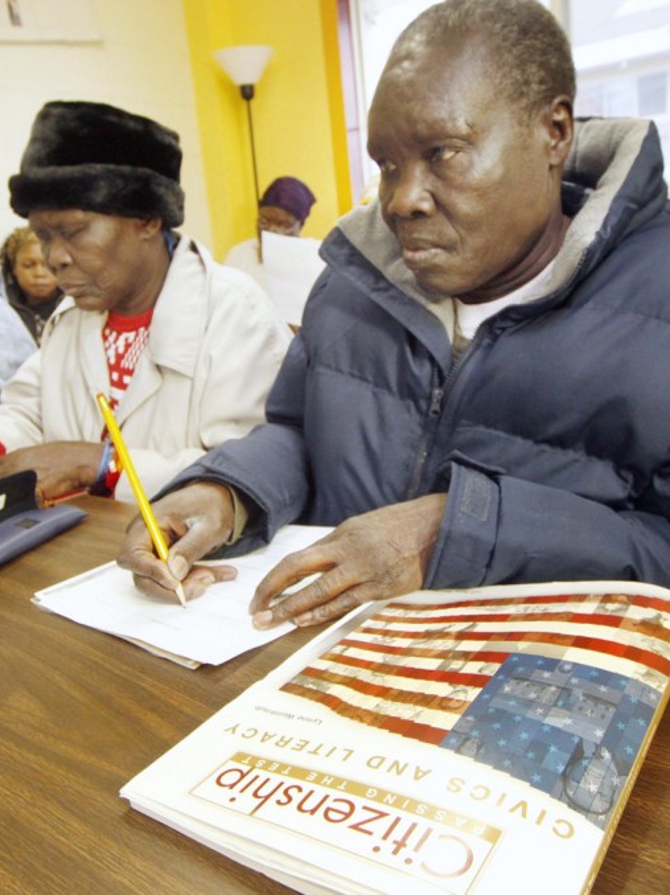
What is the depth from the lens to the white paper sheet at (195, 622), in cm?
74.6
